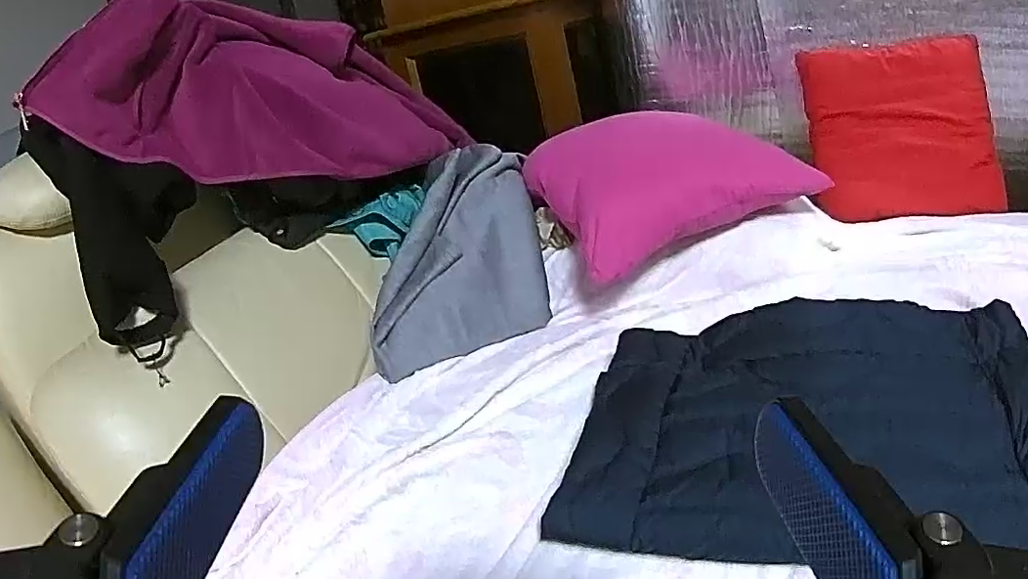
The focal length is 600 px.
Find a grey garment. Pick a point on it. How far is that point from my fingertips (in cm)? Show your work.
Where the fingertips would meet: at (502, 386), depth ≈ 13.1 cm
Grey garment: at (457, 265), depth ≈ 86.5 cm
Ahead = object depth − fingertip depth = 86.5 − 13.1 = 73.4 cm
Right of the fingertips ≈ -6.6 cm
Down from the fingertips ≈ 1.6 cm
Total distance = √(ahead² + right² + down²) = √(73.4² + (-6.6)² + 1.6²) = 73.7 cm
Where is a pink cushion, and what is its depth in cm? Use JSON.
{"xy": [663, 187], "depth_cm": 77.6}
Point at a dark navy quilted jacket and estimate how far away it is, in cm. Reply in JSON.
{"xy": [910, 408], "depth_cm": 40.1}
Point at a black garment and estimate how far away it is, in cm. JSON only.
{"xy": [124, 223], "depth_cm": 59.5}
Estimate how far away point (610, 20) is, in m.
1.218
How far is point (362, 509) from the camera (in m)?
0.550
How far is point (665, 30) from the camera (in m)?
1.176
